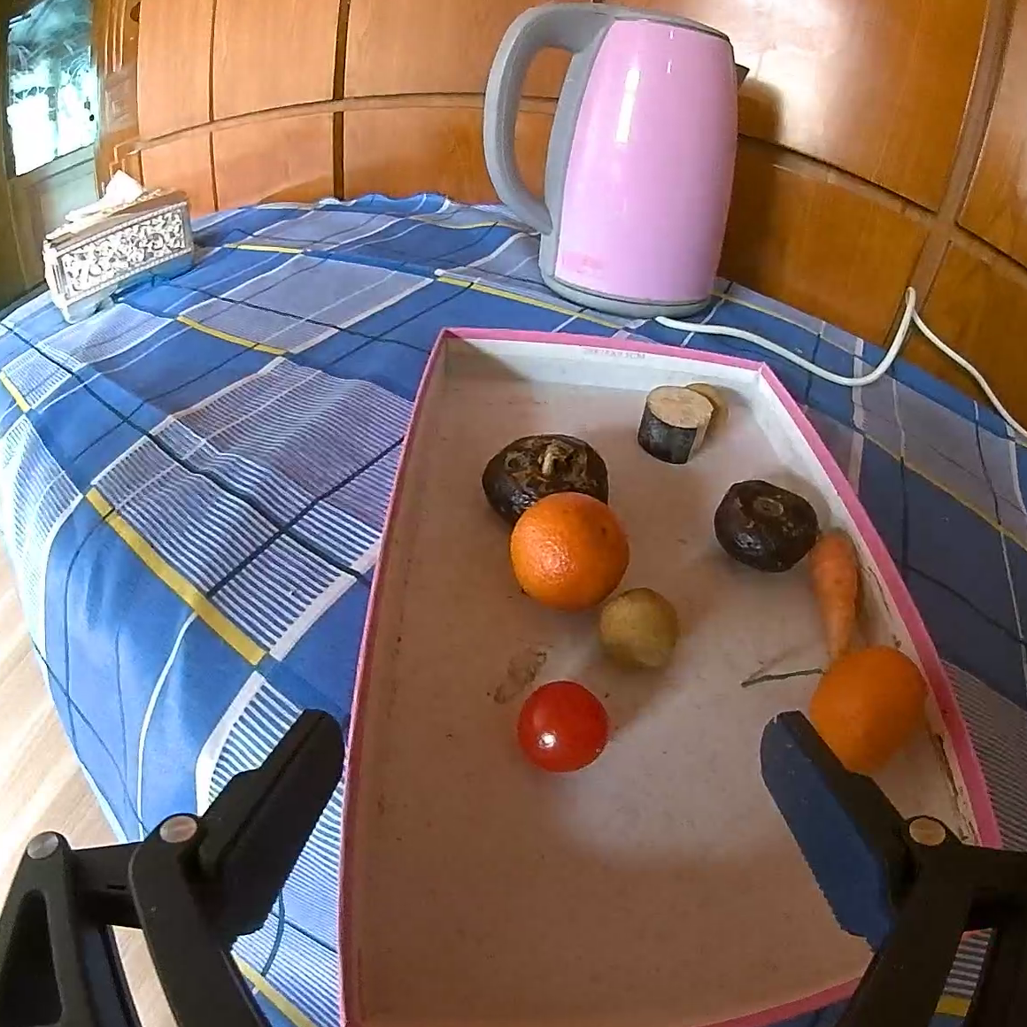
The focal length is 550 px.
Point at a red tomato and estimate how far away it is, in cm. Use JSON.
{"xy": [562, 726], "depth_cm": 13.7}
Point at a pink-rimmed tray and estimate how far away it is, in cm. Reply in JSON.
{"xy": [379, 615], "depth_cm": 15.2}
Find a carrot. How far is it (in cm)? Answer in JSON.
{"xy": [837, 592], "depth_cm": 19.0}
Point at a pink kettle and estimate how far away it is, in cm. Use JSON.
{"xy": [636, 154], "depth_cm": 28.6}
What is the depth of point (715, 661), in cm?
18.0
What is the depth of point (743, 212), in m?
0.434
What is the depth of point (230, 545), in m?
0.188
